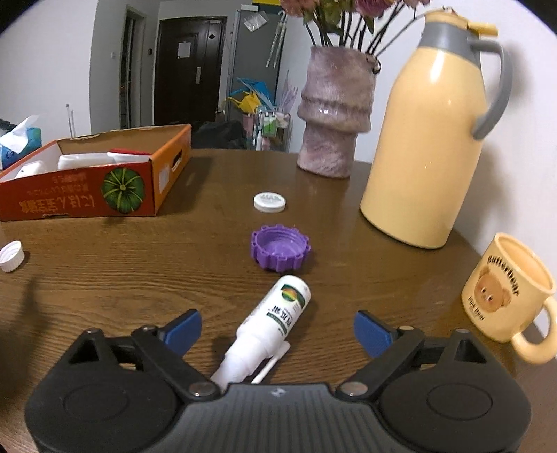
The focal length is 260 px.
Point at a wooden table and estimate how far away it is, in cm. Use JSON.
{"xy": [139, 272], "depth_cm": 20.8}
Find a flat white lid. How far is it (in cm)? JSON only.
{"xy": [269, 202], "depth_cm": 32.2}
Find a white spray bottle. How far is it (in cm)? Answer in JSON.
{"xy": [268, 328], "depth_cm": 15.1}
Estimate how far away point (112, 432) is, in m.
0.034
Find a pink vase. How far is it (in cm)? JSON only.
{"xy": [334, 111], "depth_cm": 37.1}
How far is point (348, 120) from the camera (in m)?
0.376
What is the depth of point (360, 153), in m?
0.853
